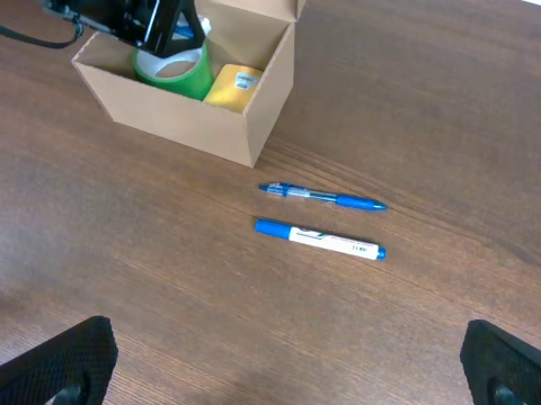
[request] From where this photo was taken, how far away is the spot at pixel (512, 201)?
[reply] roughly 15.9 inches
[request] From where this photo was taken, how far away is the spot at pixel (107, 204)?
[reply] roughly 16.6 inches
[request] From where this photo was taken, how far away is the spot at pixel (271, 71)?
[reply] roughly 14.4 inches
